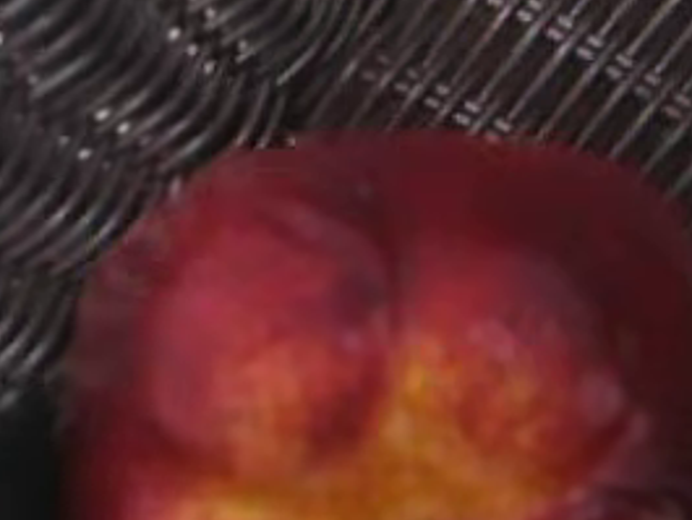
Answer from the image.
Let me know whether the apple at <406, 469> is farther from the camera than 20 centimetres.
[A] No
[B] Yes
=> A
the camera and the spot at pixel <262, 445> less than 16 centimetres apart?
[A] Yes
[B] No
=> A
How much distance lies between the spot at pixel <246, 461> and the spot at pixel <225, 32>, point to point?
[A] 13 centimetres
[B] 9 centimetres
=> B
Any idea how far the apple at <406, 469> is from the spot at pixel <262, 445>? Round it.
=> 1 centimetre.
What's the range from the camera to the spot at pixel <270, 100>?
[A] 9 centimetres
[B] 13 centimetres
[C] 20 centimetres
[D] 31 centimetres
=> C
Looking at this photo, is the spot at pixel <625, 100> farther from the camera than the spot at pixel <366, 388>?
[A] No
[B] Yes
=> B
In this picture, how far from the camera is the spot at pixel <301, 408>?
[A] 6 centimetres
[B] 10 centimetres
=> B
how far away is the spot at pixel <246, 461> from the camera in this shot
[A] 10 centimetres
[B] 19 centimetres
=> A
